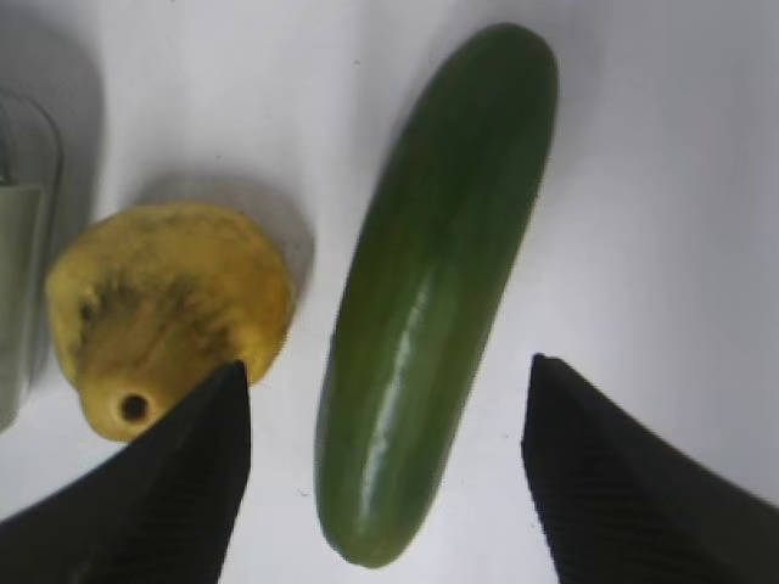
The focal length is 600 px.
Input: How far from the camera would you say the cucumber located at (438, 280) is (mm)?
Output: 174 mm from the camera.
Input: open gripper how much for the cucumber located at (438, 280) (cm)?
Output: Looks like 4.8 cm.
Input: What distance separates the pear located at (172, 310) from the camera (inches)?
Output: Somewhere near 6.3 in.
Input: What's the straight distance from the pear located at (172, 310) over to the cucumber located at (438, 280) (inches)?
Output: About 2.9 in apart.
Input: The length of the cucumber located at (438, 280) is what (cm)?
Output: That's around 17.7 cm.
